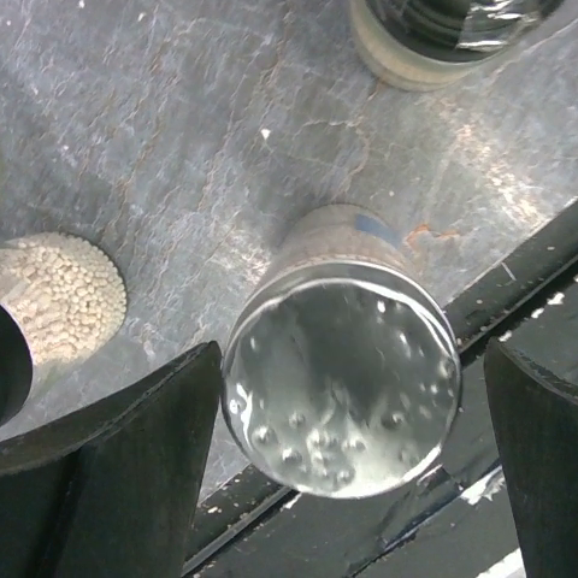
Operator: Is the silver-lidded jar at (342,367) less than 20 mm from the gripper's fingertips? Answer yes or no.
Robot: No
